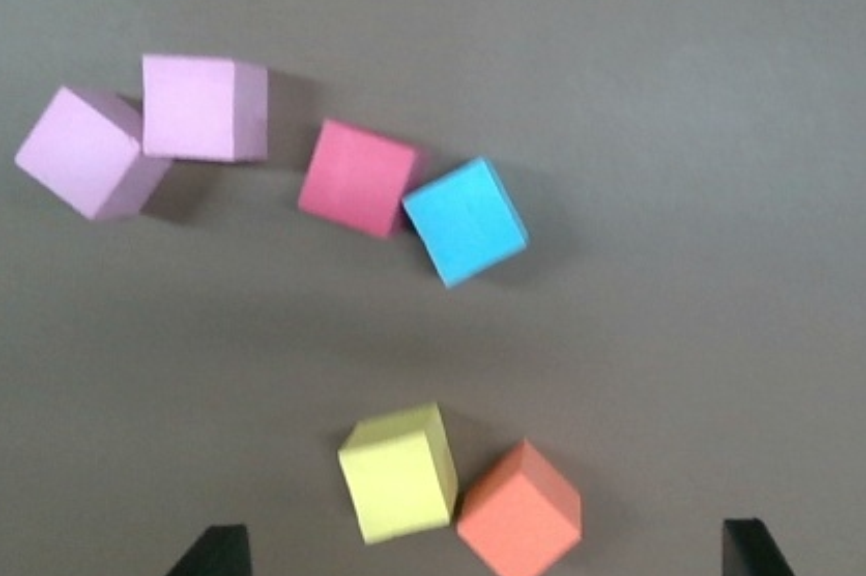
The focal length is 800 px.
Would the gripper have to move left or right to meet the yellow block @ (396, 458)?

Left

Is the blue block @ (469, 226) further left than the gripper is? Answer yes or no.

Yes

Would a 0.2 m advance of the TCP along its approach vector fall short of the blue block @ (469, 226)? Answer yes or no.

Yes

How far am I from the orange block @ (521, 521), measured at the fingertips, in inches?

15.0 in

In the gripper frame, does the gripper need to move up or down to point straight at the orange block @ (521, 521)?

Down

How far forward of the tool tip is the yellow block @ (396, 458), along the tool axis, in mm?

345 mm

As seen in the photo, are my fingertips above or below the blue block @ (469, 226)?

Below

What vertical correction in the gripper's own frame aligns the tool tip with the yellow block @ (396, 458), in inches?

Down 4.9 in

